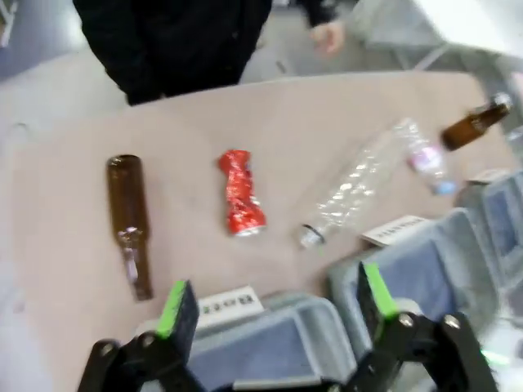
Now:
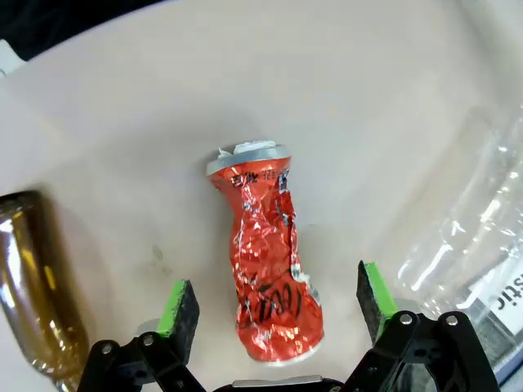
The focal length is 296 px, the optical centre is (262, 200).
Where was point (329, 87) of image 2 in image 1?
[269, 131]
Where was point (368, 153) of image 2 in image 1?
[287, 159]
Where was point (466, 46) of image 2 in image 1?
[350, 106]
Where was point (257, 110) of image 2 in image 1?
[237, 140]
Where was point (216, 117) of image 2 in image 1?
[219, 142]
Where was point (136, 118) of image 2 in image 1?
[186, 140]
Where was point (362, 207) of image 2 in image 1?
[286, 182]
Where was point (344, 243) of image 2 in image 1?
[278, 198]
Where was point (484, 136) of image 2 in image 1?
[362, 152]
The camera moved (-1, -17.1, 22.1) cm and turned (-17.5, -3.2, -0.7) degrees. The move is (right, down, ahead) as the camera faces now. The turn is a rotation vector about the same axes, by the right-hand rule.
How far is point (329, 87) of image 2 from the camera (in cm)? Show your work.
Same point in image 1: (269, 131)
Lens distortion: too large to triangulate
Depth ≈ 20.1 cm
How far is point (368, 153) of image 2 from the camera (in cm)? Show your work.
Same point in image 1: (287, 159)
Lens distortion: too large to triangulate
Depth ≈ 20.9 cm
